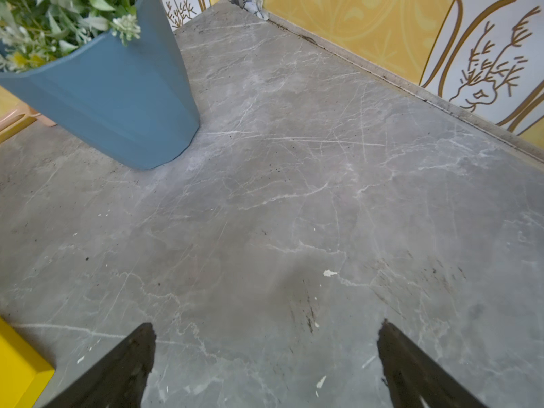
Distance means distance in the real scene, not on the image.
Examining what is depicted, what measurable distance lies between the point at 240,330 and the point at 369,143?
201 millimetres

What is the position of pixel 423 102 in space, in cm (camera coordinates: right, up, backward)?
(15.8, 9.9, -24.9)

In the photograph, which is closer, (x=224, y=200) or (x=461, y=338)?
(x=461, y=338)

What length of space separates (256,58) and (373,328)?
328 millimetres

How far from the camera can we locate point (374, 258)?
0.187 m

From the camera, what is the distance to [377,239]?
0.634 ft

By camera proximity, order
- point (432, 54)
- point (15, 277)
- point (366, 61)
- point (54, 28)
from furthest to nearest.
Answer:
point (366, 61), point (432, 54), point (15, 277), point (54, 28)

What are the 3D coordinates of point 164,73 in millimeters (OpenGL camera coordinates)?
(-91, 103, -191)

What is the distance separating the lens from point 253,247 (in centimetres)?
20.4

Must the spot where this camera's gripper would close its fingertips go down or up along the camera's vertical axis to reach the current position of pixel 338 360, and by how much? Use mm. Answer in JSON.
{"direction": "down", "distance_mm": 49}

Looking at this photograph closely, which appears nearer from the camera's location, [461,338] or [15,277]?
[461,338]

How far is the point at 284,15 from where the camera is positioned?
427 millimetres

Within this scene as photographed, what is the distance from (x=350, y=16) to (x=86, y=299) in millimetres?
455

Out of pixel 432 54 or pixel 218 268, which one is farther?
pixel 432 54

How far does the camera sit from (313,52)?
310mm

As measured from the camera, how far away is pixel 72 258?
22.3 cm

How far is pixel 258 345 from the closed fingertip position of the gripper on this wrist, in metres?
0.089

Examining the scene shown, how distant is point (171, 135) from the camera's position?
0.230m

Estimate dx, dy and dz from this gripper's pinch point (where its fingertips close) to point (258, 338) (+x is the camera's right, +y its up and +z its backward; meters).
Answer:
(-0.006, -0.043, -0.077)

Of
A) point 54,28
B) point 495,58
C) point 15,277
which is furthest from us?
point 495,58

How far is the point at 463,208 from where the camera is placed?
7.72 inches

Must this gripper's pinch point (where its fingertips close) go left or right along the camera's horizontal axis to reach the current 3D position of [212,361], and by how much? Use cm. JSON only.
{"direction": "left", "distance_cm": 4.1}

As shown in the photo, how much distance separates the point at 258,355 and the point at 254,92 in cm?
26.6

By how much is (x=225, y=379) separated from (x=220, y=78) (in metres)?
0.320

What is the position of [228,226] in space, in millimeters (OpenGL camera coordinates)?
(-41, -20, -216)

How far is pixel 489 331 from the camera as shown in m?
0.158

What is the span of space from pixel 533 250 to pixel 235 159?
0.834 ft
